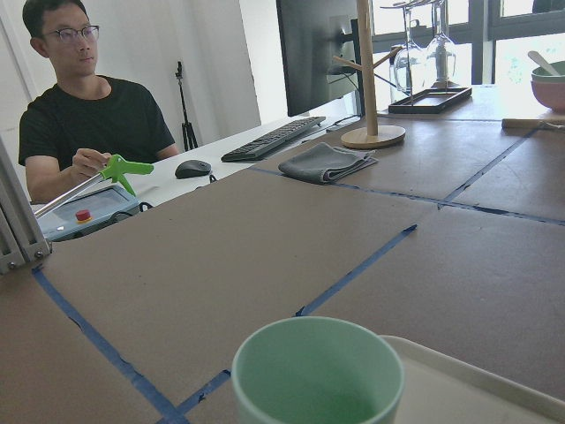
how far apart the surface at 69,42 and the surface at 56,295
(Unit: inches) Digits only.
42.2
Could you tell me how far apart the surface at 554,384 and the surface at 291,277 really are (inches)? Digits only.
9.2
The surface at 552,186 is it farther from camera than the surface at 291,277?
yep
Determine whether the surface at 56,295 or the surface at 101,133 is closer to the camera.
surface at 56,295
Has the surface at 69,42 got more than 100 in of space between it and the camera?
nope
